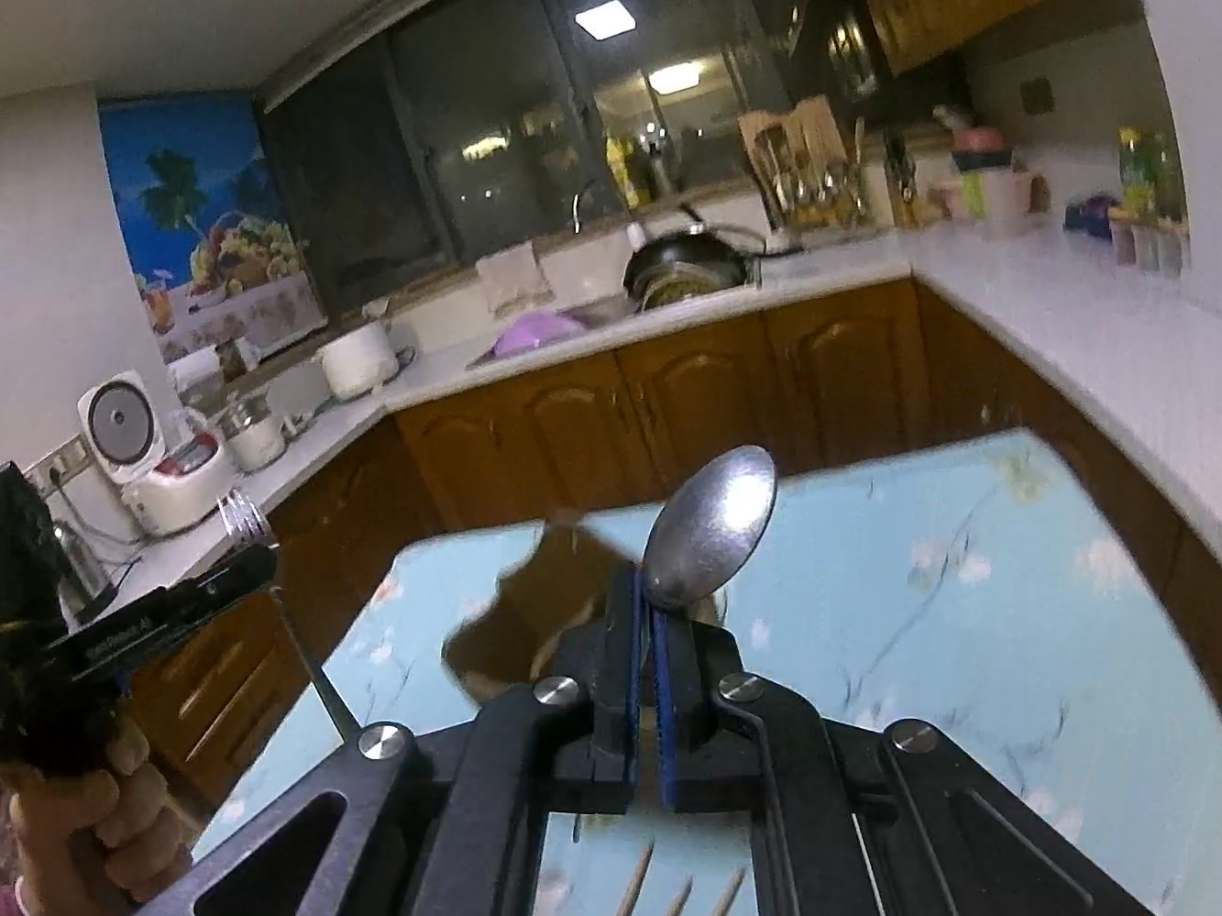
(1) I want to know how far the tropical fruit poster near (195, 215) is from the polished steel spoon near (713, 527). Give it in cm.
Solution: 219.0 cm
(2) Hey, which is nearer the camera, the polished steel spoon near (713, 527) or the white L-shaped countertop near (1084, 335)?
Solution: the polished steel spoon
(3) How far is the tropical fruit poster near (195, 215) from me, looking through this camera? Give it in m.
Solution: 1.429 m
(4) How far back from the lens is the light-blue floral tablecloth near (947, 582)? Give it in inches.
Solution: 13.8 in
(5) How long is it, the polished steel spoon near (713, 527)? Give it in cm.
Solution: 3.7 cm
